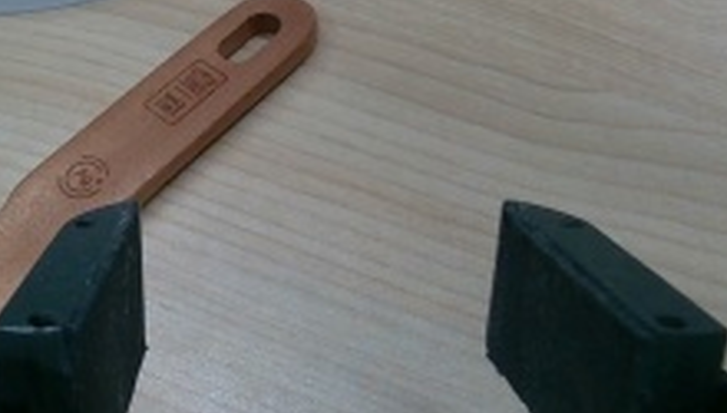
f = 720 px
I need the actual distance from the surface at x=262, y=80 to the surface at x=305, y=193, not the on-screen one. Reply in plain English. They're about 0.031 m apart.
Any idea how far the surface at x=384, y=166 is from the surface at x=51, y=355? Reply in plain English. Somewhere around 0.118 m.
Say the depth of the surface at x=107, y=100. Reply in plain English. Somewhere near 0.181 m.
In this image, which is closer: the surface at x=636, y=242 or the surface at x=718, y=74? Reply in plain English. The surface at x=636, y=242 is closest.
